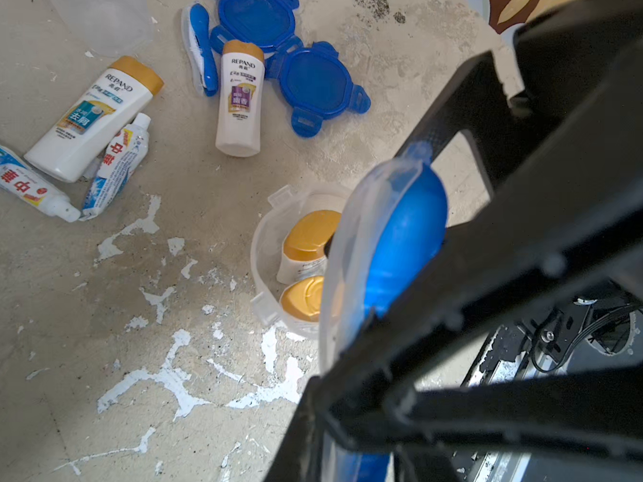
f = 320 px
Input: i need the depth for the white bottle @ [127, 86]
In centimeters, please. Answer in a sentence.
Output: Measured from the camera, the white bottle @ [127, 86] is 28.6 cm away.
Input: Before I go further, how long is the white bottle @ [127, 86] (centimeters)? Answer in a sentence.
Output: End to end, the white bottle @ [127, 86] spans about 11.9 cm.
